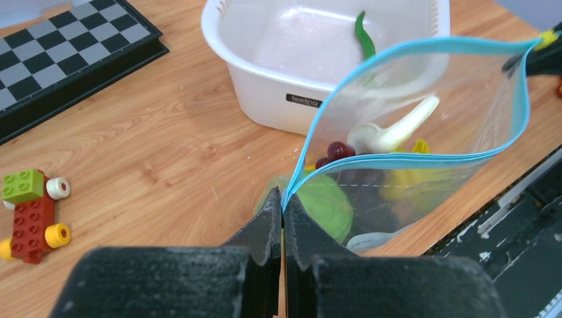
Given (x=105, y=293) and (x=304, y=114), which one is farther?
(x=304, y=114)

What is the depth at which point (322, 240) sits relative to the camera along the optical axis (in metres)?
0.086

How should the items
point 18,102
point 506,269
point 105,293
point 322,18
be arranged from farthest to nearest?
point 322,18 > point 18,102 > point 506,269 > point 105,293

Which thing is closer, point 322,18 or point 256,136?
point 256,136

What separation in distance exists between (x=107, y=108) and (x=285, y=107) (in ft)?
0.951

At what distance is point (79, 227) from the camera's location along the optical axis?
0.358m

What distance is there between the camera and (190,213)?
37.3 centimetres

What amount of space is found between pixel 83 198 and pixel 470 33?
733 mm

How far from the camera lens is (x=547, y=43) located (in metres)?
0.206

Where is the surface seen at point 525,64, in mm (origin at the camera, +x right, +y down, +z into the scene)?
(178, -73, 210)

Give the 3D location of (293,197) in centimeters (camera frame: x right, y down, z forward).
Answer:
(0.3, 1.6, 13.1)

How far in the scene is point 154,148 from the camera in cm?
41.5

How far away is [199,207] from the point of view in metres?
0.378

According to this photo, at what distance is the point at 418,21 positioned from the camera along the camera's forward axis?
1.329 feet

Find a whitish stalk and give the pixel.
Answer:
(398,129)

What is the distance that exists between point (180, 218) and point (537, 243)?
466mm

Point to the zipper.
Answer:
(411, 158)

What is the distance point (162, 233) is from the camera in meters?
0.360

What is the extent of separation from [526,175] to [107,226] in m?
0.597
